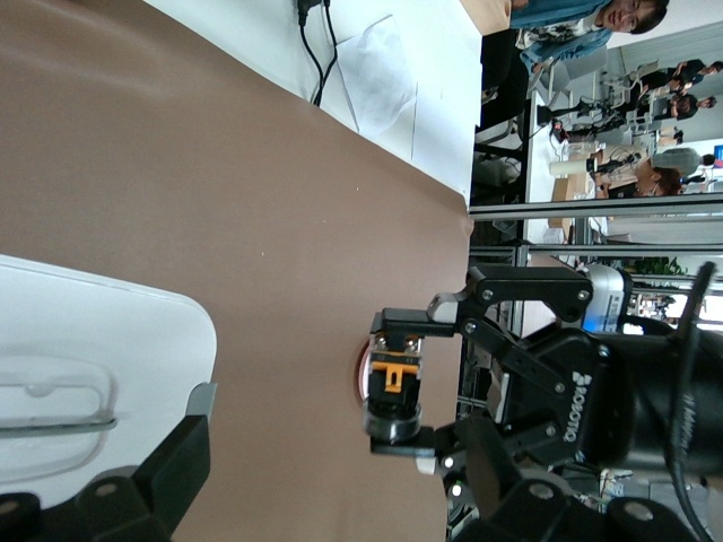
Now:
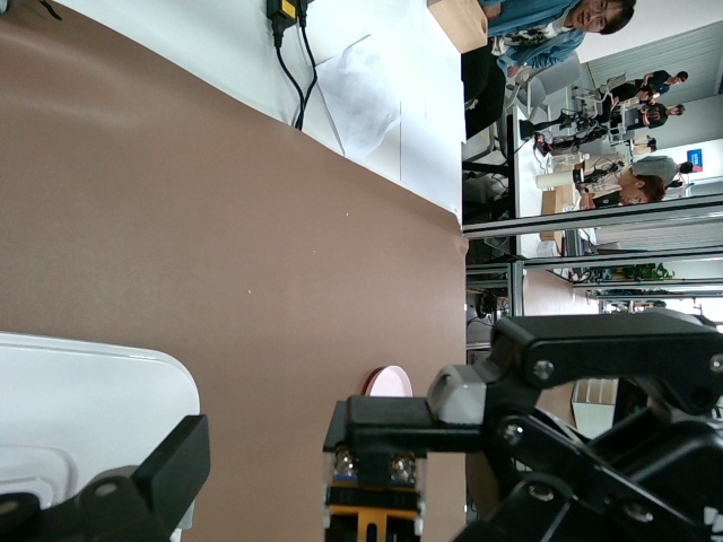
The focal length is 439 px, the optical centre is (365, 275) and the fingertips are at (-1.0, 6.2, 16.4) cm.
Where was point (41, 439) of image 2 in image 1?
[90, 357]
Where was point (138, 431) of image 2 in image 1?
[168, 359]
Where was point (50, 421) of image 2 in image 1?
[98, 343]
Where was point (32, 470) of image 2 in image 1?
[84, 379]
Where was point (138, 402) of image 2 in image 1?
[168, 336]
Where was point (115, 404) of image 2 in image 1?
[149, 335]
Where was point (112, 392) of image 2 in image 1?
[147, 325]
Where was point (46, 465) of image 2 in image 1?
[95, 378]
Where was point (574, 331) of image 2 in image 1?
[508, 275]
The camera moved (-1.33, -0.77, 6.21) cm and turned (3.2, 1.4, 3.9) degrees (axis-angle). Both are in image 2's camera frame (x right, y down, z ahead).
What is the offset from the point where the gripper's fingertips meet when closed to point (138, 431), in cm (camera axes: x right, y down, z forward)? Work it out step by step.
Match in image 1: (168, 359)
Lens distortion: small
Corrected for the turn = (168, 359) rotated by (-3.2, -1.4, -3.9) degrees = (159, 400)
Disparity in y = 400 - 431 = -31 px
Pixels from centre = 400 - 275 = 125 px
Depth = (focal length · move down - pixels from centre · move ahead) / disparity = (439 · (-0.77) - 125 · 6.21) / (-31) = (-338.03 - 776.25) / (-31) = -1114.28 / (-31) = 35.9 cm
Right of the camera ≈ -18.8 cm
Down from the camera ≈ 12.9 cm
Offset = (right, down, depth) - fingertips = (-18.8, 12.9, 35.9) - (-1.0, 6.2, 16.4) = (-17.8, 6.7, 19.5) cm
Between the fingers? no
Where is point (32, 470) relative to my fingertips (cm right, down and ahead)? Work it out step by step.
Match in image 1: (84, 379)
Lens distortion: small
Corrected for the turn = (84, 379) rotated by (-3.2, -1.4, -3.9) degrees = (73, 427)
Disparity in y = 427 - 470 = -43 px
Pixels from centre = 427 - 275 = 152 px
Depth = (focal length · move down - pixels from centre · move ahead) / disparity = (439 · (-0.77) - 152 · 6.21) / (-43) = (-338.03 - 943.92) / (-43) = -1281.95 / (-43) = 29.8 cm
Right of the camera ≈ -22.8 cm
Down from the camera ≈ 13.3 cm
Offset = (right, down, depth) - fingertips = (-22.8, 13.3, 29.8) - (-1.0, 6.2, 16.4) = (-21.8, 7.1, 13.4) cm
Between the fingers? no
